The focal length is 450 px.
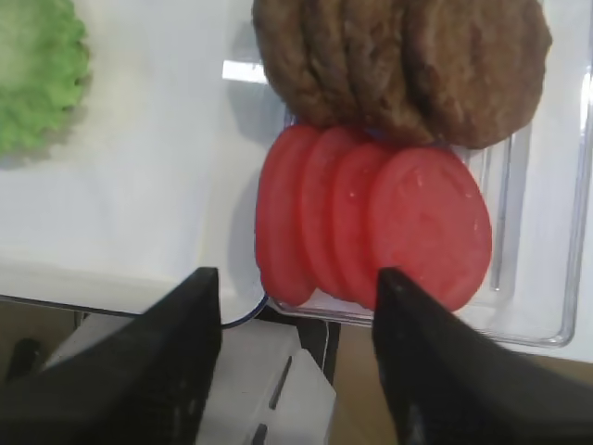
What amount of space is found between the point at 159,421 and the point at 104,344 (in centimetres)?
1.6

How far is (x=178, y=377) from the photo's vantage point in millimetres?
86

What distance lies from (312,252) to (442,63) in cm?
9.4

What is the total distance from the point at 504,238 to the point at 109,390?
0.745ft

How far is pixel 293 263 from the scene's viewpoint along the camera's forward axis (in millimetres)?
191

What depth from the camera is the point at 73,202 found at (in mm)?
259

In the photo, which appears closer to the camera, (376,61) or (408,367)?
(408,367)

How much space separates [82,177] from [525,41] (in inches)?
9.57

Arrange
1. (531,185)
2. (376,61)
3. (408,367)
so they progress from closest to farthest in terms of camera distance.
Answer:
1. (408,367)
2. (376,61)
3. (531,185)

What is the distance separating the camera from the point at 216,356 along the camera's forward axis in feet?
0.384

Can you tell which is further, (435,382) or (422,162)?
(422,162)

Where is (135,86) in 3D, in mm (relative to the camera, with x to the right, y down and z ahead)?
(-92, -68, 256)

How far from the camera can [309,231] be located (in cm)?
18.9

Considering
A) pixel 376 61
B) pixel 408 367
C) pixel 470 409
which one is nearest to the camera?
pixel 470 409

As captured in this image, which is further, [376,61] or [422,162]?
[422,162]

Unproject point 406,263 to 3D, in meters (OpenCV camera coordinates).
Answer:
(0.048, 0.025, 0.204)

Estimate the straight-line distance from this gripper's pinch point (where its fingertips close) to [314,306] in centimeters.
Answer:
8.8

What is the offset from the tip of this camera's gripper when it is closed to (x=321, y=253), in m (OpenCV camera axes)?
(0.010, -0.006, 0.070)

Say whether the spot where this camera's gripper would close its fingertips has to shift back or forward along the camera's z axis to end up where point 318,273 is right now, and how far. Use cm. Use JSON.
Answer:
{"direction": "forward", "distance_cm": 6.9}

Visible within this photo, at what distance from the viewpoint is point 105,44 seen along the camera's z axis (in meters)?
0.257

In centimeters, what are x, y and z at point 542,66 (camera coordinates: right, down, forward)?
(12.0, -7.0, 22.6)

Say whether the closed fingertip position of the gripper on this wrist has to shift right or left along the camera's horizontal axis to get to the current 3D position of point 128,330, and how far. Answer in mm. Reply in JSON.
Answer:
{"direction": "left", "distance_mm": 31}

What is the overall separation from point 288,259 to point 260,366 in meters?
0.633

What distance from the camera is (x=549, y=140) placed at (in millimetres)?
242

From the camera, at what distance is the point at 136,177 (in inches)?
10.08

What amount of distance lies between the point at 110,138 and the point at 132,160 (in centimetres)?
1.8

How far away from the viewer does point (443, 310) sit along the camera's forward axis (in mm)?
95
